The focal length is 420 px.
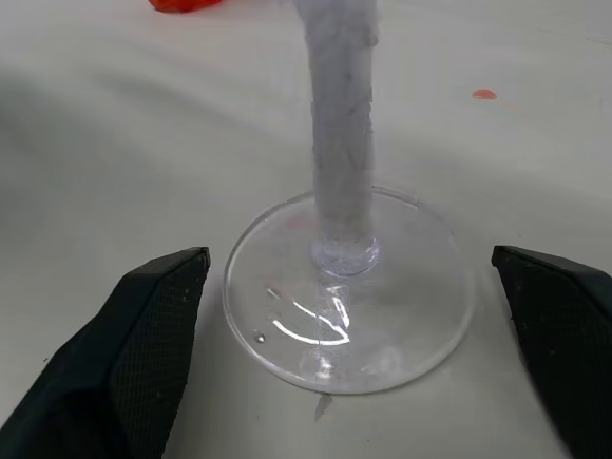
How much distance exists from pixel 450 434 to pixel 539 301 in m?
0.035

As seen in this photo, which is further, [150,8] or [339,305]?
[150,8]

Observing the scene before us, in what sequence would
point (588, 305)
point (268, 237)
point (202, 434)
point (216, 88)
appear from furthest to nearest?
point (216, 88), point (268, 237), point (202, 434), point (588, 305)

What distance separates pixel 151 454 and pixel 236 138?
13.5 cm

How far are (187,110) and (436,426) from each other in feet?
0.571

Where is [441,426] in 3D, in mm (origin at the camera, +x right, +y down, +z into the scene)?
(30, 44, 92)

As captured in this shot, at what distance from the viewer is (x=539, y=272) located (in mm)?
81

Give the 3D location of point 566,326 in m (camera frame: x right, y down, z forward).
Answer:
(0.046, 0.017, 0.073)

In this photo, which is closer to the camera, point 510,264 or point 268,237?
point 510,264

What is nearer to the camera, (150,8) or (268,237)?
(268,237)

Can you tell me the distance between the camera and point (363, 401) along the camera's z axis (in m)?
0.098

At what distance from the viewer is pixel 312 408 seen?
0.320ft

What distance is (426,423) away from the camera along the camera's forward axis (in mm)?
93

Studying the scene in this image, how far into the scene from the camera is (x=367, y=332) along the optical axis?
10.7cm

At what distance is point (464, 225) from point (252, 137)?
9.6 cm

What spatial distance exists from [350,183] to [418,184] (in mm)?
58

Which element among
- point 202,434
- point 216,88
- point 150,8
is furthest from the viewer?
point 150,8

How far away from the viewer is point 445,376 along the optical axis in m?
0.100

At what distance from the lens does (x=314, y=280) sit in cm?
11.8

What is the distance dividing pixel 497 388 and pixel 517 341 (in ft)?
0.046

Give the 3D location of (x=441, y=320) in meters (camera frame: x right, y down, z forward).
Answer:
(0.035, 0.024, 0.108)

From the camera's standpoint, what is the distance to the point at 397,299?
112 millimetres

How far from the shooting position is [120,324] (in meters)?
0.064
